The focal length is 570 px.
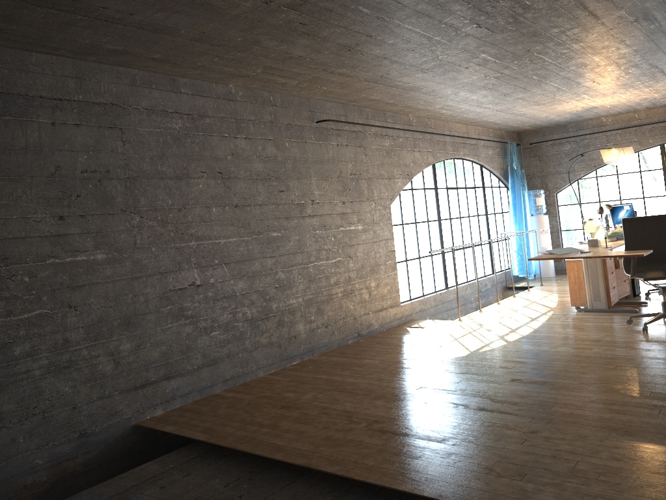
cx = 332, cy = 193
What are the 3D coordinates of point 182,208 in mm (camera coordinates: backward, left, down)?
(-4457, 1169, 112)

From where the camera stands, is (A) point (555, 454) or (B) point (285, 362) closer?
(A) point (555, 454)

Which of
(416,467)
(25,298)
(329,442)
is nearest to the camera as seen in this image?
(416,467)

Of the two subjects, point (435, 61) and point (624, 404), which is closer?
point (624, 404)

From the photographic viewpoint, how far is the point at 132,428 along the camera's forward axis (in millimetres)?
3938

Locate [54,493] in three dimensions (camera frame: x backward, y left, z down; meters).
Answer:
(-3.50, 1.70, 1.82)

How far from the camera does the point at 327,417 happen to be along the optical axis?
368 centimetres

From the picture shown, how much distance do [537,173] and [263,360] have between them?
6.78 metres

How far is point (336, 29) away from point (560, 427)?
2756 millimetres

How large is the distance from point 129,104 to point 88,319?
60.7 inches

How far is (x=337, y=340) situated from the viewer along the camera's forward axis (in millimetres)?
5738

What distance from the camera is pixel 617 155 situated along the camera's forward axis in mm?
7371

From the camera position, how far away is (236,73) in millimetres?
4636

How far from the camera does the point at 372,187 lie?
6.51 meters

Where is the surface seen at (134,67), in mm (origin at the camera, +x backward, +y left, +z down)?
(-4219, 1455, -931)

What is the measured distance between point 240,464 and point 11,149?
2.33 meters

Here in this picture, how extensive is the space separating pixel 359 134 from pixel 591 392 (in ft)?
11.9

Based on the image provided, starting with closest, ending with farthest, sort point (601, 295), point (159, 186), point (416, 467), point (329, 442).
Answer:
1. point (416, 467)
2. point (329, 442)
3. point (159, 186)
4. point (601, 295)

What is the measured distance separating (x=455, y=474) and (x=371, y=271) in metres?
3.64

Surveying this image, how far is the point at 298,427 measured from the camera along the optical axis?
140 inches

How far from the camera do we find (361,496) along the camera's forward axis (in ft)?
9.02

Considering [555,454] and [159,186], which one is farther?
[159,186]

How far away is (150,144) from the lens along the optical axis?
430 centimetres
